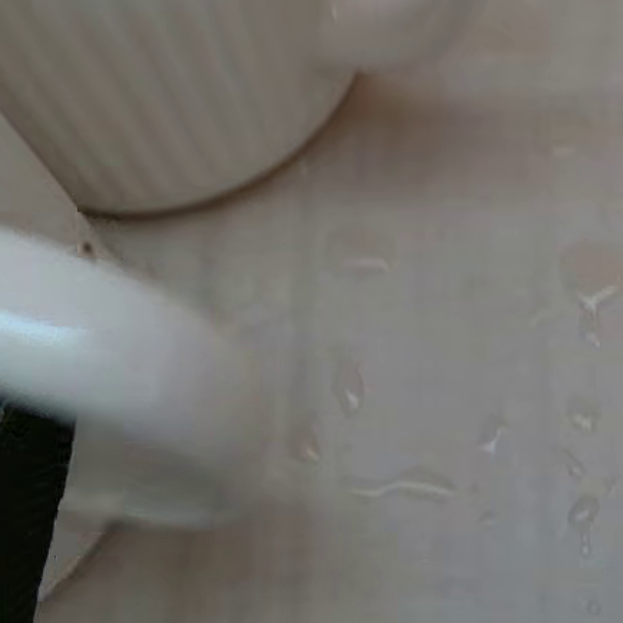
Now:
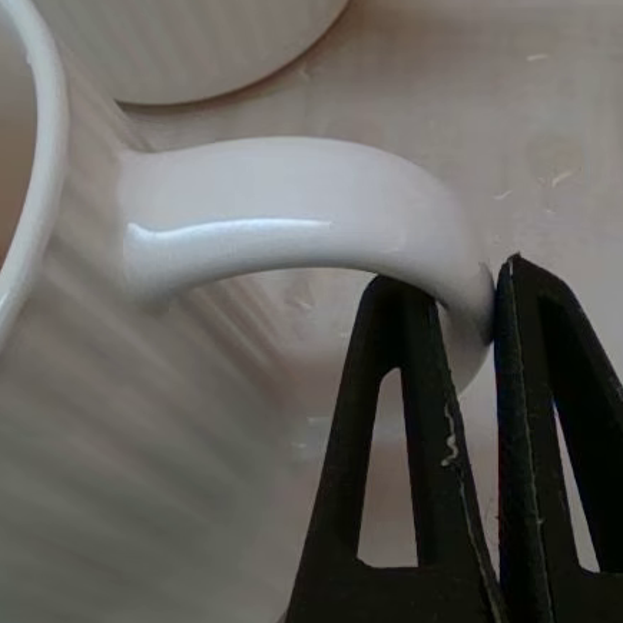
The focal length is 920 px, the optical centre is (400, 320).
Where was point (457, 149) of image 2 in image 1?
[480, 261]
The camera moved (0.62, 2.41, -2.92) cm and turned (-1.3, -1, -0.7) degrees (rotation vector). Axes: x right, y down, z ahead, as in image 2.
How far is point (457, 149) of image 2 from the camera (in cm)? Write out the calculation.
In image 1: (480, 261)
Lens distortion: small
With the camera's turn undone = (480, 261) rotated by (1.3, 1, 0.7) degrees = (497, 241)
Shift in y = 241 - 149 = 92 px
Pixels from centre = 241 - 320 = -79 px
Depth = (focal length * move down - pixels from centre * move ahead) / shift = (920 * 2.41 - (-79) * (-2.92)) / 92 = (2217.2 - 230.68) / 92 = 1986.52 / 92 = 21.6 cm
